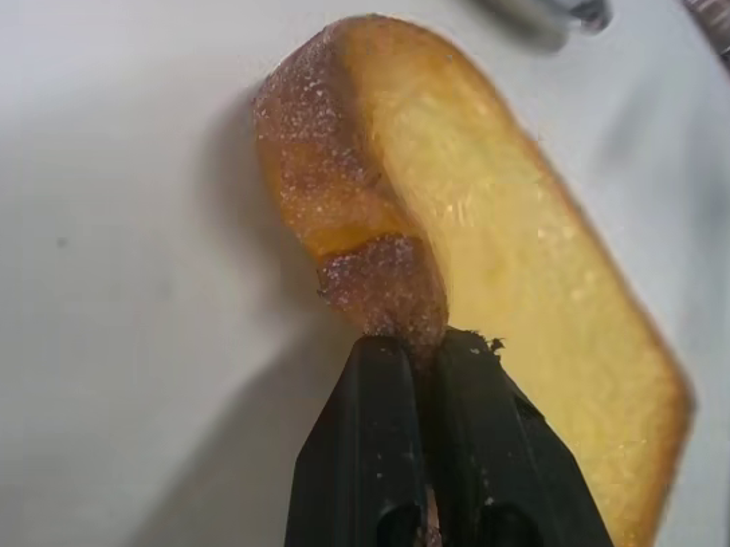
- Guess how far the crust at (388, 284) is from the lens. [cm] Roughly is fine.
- 9 cm.
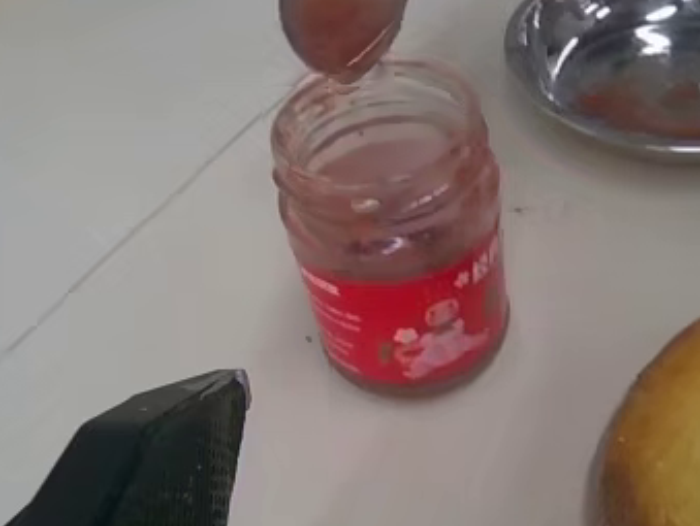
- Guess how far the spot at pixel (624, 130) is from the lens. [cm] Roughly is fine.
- 28 cm.
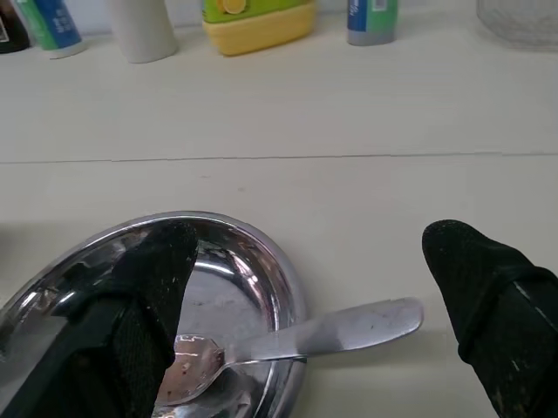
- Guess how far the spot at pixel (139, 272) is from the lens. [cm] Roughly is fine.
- 7 cm.
